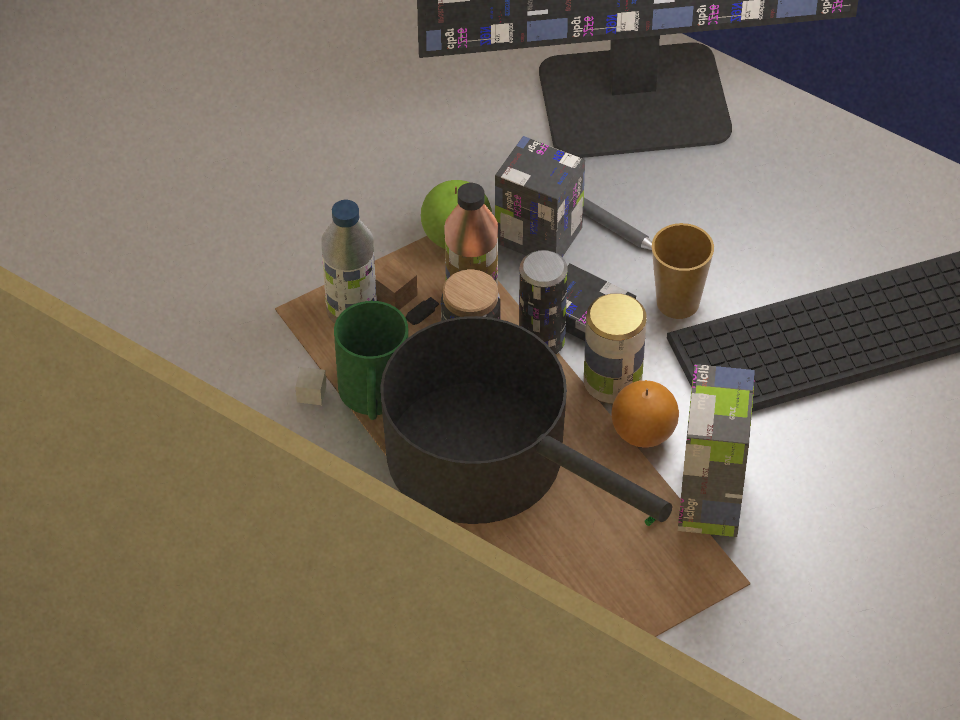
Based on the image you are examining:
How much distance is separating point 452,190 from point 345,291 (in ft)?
0.611

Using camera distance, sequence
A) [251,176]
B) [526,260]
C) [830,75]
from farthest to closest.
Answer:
[830,75] → [251,176] → [526,260]

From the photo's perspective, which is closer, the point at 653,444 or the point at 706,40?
the point at 653,444

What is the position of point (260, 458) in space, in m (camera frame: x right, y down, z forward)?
(-0.192, 0.086, 2.341)

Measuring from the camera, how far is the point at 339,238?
2.972 meters

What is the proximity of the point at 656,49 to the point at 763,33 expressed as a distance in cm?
128.6

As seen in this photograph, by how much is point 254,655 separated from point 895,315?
89.0 centimetres

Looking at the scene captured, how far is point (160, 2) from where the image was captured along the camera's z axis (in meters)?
3.411

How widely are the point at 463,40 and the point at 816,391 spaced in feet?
1.952

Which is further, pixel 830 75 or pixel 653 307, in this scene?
pixel 830 75

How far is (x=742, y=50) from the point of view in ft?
14.642

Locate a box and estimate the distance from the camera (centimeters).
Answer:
[539,198], 305.6 centimeters

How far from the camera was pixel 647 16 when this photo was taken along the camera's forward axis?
125.20 inches

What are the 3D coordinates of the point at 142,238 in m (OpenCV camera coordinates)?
(-0.398, -0.143, 3.165)

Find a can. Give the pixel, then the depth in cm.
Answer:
[544, 297], 295.8 cm

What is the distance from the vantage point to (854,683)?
2.783 meters

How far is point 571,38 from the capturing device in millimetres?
3193

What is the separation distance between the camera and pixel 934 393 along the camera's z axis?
3.018 meters

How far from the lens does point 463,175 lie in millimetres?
3225
